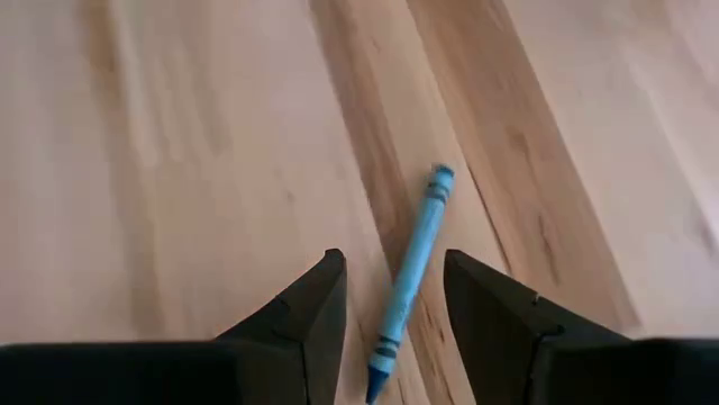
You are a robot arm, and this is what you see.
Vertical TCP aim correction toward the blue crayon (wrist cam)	down
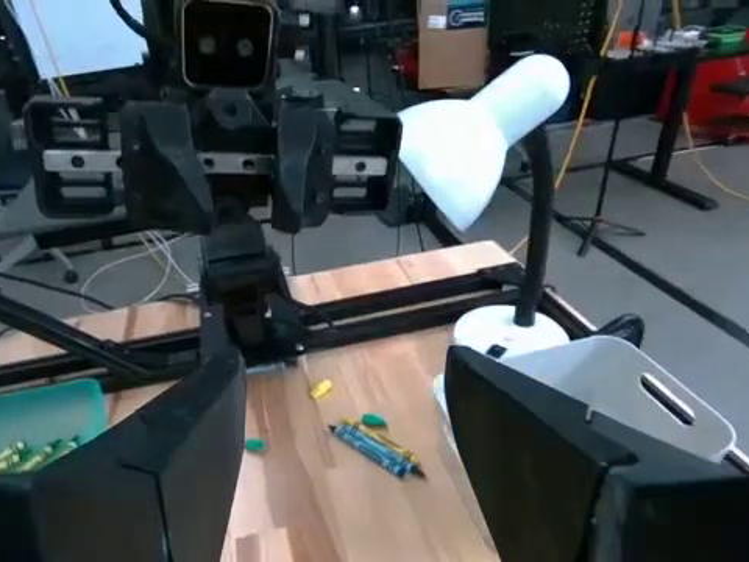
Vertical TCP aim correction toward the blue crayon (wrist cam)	down
